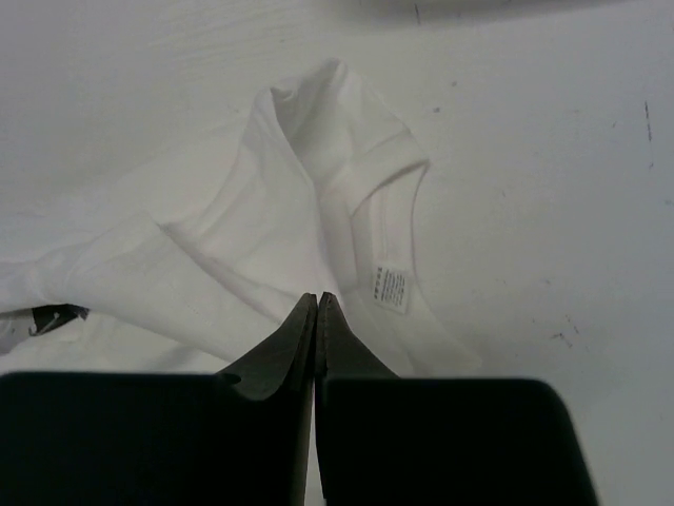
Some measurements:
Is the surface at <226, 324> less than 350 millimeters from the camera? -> Yep
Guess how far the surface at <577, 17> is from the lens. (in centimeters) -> 28.3 centimeters
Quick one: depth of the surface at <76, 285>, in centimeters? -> 27.2 centimeters
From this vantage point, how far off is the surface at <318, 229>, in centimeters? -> 27.0 centimeters
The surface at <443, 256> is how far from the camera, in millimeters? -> 283 millimeters
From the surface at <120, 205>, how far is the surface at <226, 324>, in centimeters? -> 11.8 centimeters
